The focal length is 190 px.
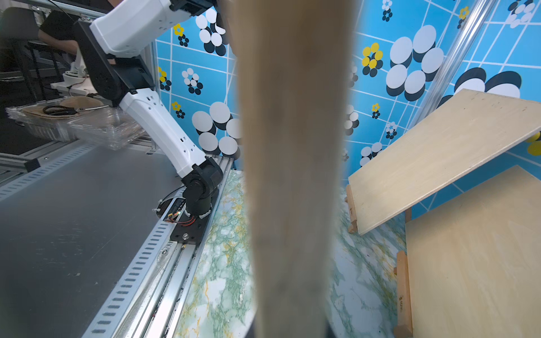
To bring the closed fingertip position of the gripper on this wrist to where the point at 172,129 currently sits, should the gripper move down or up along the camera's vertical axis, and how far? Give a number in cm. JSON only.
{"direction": "up", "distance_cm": 12.7}

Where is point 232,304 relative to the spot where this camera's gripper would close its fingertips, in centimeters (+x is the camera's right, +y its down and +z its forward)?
(-9.5, 19.8, 26.8)

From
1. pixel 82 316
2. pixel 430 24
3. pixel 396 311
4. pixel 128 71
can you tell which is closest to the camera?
pixel 82 316

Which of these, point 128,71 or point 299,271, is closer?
point 299,271

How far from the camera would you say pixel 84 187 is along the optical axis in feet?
1.63

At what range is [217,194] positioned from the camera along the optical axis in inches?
23.50

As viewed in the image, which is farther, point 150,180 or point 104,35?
point 150,180

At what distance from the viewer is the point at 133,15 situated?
317 mm

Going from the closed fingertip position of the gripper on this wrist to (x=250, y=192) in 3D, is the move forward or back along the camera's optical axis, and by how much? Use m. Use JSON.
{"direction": "back", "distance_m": 0.038}

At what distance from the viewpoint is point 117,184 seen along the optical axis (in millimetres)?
530

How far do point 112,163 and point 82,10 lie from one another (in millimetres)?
404

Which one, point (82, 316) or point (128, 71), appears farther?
point (128, 71)

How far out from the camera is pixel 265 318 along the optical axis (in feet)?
0.20

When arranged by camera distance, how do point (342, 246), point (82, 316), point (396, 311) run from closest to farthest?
point (82, 316), point (396, 311), point (342, 246)

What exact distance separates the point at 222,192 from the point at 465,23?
952 millimetres

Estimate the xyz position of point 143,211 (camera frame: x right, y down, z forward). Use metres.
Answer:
(-0.351, 0.110, 0.481)

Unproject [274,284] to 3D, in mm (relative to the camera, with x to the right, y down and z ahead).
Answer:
(-2, 37, 62)

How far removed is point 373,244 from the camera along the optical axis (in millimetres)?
594

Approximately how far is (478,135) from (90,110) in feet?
3.98

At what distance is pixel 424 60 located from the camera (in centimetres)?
64.9

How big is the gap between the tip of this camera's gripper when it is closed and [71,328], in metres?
0.41

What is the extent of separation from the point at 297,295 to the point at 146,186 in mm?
632

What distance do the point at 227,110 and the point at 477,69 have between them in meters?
0.84

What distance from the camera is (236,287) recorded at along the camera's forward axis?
39.0 centimetres

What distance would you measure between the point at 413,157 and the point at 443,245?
8.90 inches

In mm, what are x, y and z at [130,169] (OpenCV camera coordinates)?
(-474, 11, 591)

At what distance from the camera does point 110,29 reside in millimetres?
330
